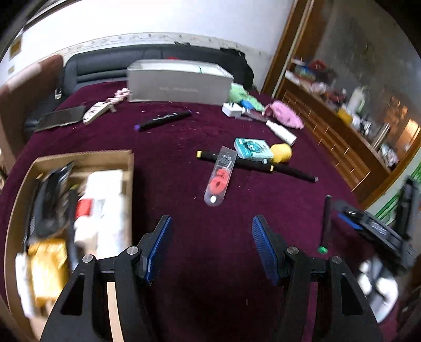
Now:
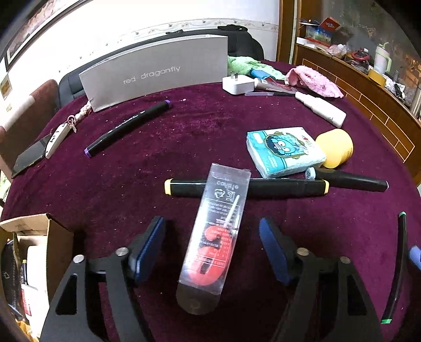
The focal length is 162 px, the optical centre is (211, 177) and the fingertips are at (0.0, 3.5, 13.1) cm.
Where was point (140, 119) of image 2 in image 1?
[173, 118]
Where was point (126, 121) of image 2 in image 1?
[165, 116]
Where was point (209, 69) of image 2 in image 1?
[216, 95]
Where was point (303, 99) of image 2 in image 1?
[271, 125]
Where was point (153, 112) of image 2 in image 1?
[181, 115]
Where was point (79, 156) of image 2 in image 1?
[125, 129]
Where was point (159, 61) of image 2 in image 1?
[186, 82]
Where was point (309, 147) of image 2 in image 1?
[265, 150]
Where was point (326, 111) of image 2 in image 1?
[283, 134]
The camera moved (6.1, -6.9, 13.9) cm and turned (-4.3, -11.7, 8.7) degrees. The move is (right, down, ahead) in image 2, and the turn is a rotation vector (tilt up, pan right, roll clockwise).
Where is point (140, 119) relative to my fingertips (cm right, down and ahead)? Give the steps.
In image 1: (173, 118)
Lens distortion: significant, but it mostly cancels in the depth
Without the rotation = (173, 118) rotated by (4.3, 11.7, -8.7) degrees = (197, 110)
Disparity in x = 197 − 140 = 57 px
Pixels from centre = 197 − 211 = -14 px
Depth = (focal length × move right − pixels from centre × move ahead) / disparity = (162 × 6.1 − (-14) × 13.9) / 57 = (988.2 − (-194.6)) / 57 = 1182.8 / 57 = 20.8 cm
Right of the camera ≈ -10.3 cm
Down from the camera ≈ -8.4 cm
Offset = (right, down, depth) − fingertips = (-10.3, -8.4, 20.8) − (0.0, 3.5, 13.1) = (-10.3, -11.9, 7.7) cm
Between the fingers? no
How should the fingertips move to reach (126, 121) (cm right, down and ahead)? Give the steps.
In image 1: (165, 116)
Lens distortion: too large to triangulate
Estimated depth ≈ 18.9 cm
Right of the camera ≈ -11.5 cm
Down from the camera ≈ -7.7 cm
Offset = (right, down, depth) − fingertips = (-11.5, -7.7, 18.9) − (0.0, 3.5, 13.1) = (-11.5, -11.2, 5.8) cm
Between the fingers? no
